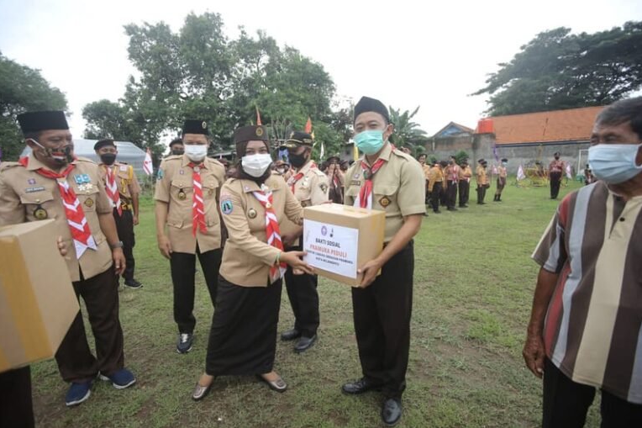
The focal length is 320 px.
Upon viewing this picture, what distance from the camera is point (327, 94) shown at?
32.2 meters

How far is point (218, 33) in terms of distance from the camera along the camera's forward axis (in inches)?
1079

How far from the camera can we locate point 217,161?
12.2 feet

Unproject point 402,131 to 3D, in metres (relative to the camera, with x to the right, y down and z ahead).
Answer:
(7.50, -7.61, 29.82)

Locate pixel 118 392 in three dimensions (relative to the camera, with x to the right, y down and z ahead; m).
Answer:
(-1.74, 1.54, 2.79)

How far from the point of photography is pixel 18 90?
2764 cm

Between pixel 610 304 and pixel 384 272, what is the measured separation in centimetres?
123

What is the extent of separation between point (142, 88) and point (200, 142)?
2829 centimetres

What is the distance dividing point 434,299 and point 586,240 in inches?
126

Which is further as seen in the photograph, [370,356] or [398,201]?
[370,356]

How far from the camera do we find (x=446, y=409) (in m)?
2.47

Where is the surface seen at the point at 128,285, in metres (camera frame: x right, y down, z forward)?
(-3.12, 1.15, 5.22)

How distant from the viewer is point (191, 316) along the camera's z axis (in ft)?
11.4

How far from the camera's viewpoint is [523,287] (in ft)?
15.7

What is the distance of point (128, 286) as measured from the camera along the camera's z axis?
205 inches

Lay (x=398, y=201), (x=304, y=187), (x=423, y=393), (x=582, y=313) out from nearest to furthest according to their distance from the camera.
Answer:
(x=582, y=313)
(x=398, y=201)
(x=423, y=393)
(x=304, y=187)

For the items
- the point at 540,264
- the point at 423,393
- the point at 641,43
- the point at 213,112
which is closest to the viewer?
the point at 540,264

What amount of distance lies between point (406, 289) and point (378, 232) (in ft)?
1.91

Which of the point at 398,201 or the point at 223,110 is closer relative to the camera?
the point at 398,201

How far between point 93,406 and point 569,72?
45.7m

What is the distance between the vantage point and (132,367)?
314 centimetres

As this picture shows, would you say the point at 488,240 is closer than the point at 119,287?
No

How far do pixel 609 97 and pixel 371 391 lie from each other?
45322 millimetres
